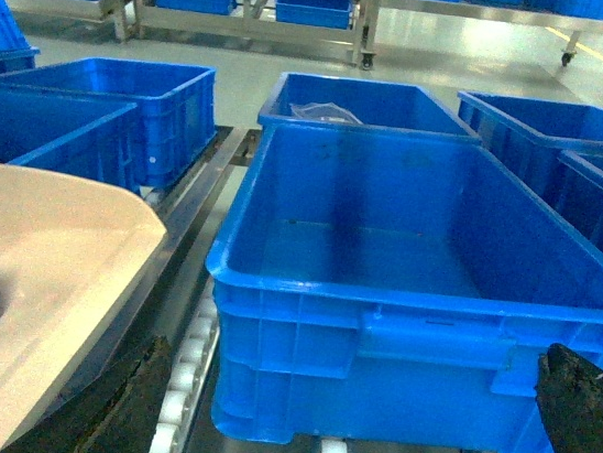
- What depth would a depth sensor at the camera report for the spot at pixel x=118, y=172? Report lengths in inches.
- Roughly 26.2 inches.
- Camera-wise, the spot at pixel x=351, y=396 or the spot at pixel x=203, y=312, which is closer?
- Going with the spot at pixel x=351, y=396.
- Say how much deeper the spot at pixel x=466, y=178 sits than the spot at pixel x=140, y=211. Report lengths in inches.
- 14.8 inches farther.
